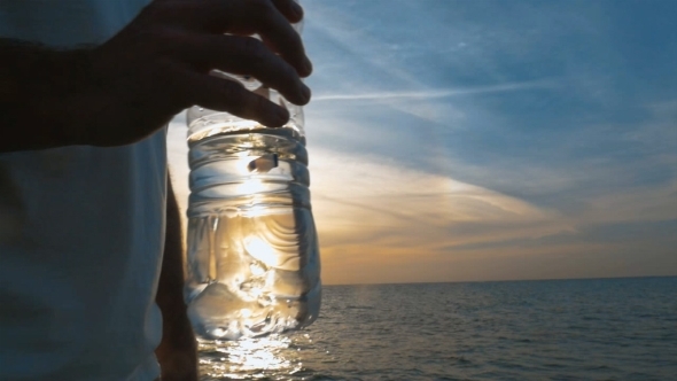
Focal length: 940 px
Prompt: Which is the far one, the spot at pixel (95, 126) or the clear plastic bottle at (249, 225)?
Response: The clear plastic bottle at (249, 225)

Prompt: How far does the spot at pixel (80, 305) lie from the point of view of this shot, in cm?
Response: 51 cm

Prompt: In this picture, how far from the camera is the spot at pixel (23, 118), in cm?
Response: 38 cm

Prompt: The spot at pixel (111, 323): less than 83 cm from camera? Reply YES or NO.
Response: YES

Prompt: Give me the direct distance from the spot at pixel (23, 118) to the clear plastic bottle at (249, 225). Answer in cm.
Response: 27 cm

